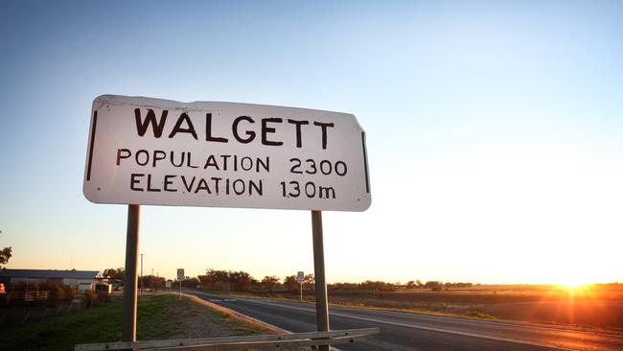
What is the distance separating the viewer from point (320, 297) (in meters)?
2.22

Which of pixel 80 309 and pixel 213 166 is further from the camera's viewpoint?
pixel 80 309

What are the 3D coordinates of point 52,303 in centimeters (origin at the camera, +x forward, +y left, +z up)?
(4178, 2995, -1478)

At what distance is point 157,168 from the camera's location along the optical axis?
7.13 ft

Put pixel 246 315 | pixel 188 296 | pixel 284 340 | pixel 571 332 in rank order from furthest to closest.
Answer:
1. pixel 188 296
2. pixel 246 315
3. pixel 571 332
4. pixel 284 340

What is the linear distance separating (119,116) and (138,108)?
0.39 ft

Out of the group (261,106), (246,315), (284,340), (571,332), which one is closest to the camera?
(284,340)

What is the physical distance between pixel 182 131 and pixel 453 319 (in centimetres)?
1899

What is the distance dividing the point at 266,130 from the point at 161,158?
0.68 meters

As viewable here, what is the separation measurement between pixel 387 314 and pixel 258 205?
20931 millimetres

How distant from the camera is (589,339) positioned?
11.2 metres

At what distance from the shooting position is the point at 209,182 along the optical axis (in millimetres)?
2230

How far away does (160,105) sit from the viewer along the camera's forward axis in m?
2.27

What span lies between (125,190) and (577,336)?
589 inches

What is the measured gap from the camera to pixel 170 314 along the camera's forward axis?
21.4 metres

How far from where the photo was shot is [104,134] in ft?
7.06

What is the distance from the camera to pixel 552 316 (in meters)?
24.7

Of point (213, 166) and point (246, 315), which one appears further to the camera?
point (246, 315)

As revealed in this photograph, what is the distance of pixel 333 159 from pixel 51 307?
150 feet

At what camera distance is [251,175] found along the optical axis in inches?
90.3

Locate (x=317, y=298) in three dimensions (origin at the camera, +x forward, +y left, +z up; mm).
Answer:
(2227, -38, -758)

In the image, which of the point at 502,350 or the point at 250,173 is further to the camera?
the point at 502,350

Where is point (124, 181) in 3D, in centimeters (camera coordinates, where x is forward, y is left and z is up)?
(211, 109, -4)
